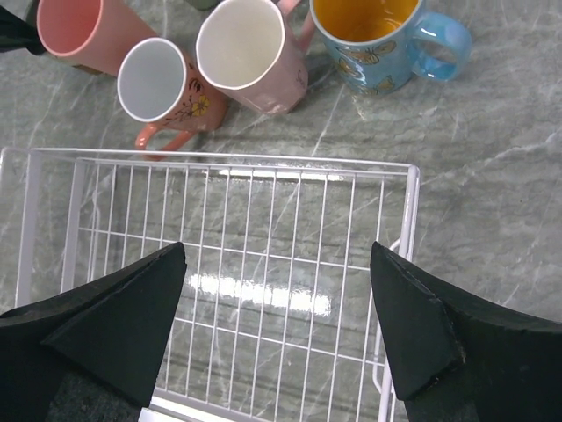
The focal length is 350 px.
Is the TCP nearer the pink cup at pixel <92, 34> or the blue cup at pixel <375, 66>?
the blue cup
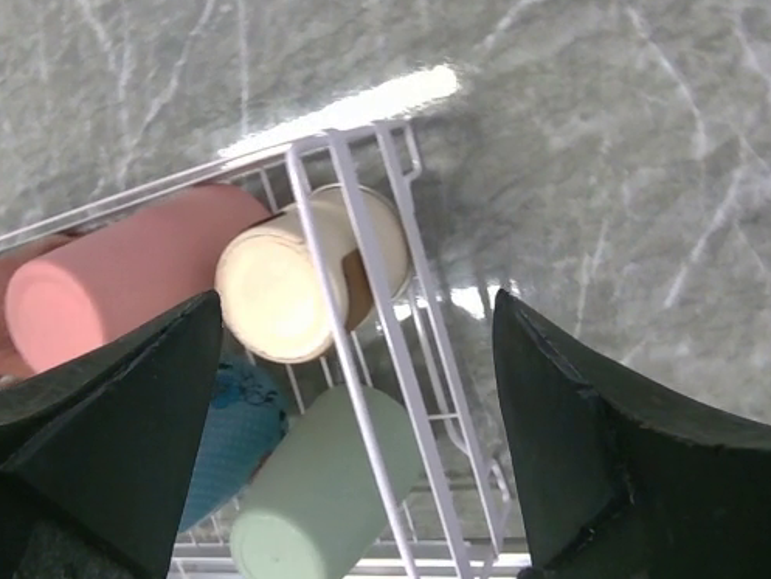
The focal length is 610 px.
Is the TCP nearer the dish rack at pixel <436, 556> or the sage green cup at pixel <312, 517>?
the sage green cup
